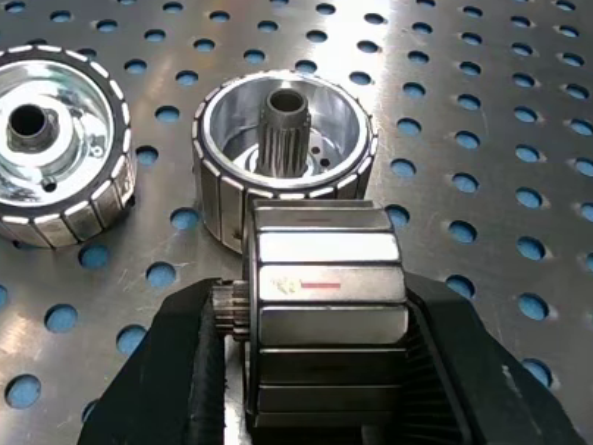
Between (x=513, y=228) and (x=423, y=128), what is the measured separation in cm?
3.5

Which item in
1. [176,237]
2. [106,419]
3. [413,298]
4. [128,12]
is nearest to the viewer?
[106,419]

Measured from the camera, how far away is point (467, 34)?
182mm

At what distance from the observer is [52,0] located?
0.170 m

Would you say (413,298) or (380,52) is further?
(380,52)

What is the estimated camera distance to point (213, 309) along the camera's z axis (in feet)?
0.301

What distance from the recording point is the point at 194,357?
77 millimetres

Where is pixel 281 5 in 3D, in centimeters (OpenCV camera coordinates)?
(-0.5, -6.8, 18.3)

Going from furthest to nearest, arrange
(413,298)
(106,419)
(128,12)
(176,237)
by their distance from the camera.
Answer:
(128,12) > (176,237) > (413,298) > (106,419)

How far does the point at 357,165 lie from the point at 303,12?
0.292 ft

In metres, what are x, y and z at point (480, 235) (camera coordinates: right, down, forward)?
(0.041, 0.003, 0.134)

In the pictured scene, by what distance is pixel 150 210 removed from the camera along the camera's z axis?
127mm

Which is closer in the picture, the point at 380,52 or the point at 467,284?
the point at 467,284

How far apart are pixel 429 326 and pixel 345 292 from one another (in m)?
0.014

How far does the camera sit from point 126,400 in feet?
0.226

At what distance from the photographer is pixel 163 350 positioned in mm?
79

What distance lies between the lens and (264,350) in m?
0.080

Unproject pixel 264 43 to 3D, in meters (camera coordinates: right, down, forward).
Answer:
(-0.009, -0.052, 0.168)

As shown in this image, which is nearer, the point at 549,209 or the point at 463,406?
the point at 463,406

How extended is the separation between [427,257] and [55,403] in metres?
0.080

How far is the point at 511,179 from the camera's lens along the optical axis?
0.145 m

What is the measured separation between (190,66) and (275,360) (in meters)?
0.102
